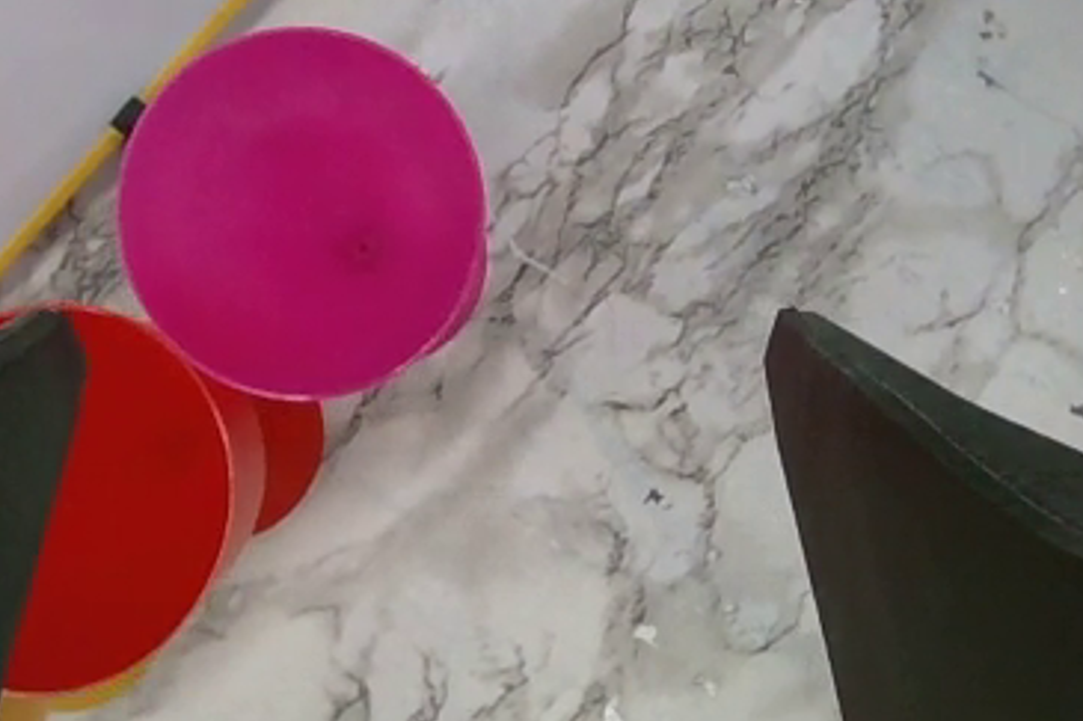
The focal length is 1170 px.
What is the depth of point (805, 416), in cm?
13.4
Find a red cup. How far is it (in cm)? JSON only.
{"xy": [164, 470], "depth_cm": 31.8}
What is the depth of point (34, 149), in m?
0.391
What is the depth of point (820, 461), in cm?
12.9
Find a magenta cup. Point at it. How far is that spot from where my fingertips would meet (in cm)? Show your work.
Where the fingertips would meet: at (422, 337), depth ~ 14.9 cm
Magenta cup: at (304, 188), depth ~ 34.2 cm
Ahead = object depth - fingertip depth = 34.2 - 14.9 = 19.3 cm
Right of the fingertips ~ -4.4 cm
Down from the fingertips ~ -1.9 cm
Straight-line distance = sqrt(ahead**2 + right**2 + down**2) = sqrt(19.3**2 + (-4.4)**2 + (-1.9)**2) = 19.9 cm
